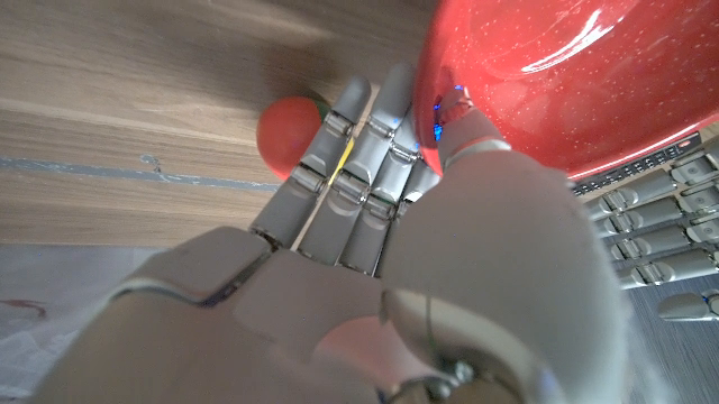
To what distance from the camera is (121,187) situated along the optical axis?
263 millimetres

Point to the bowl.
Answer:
(562,79)

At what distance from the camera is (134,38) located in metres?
0.135

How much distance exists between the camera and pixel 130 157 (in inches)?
8.71

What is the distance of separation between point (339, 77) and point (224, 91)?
0.079 meters

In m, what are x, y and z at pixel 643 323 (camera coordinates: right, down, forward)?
(1.421, 0.532, 1.273)

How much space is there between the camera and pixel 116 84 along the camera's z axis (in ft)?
0.520

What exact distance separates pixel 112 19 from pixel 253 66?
6.5 centimetres

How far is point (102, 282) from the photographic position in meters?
0.396

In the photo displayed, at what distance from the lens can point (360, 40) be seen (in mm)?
146

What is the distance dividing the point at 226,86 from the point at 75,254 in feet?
1.484

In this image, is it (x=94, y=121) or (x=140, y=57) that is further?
(x=94, y=121)

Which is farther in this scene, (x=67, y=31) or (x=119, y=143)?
(x=119, y=143)

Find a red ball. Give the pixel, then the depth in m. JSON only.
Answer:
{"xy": [290, 134], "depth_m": 0.150}

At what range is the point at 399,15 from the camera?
135 mm

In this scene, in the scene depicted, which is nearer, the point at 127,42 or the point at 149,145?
the point at 127,42

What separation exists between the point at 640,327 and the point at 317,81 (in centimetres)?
192.9

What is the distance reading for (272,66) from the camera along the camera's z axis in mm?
156

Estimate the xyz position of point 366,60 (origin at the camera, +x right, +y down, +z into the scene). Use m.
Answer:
(0.002, -0.088, 0.157)
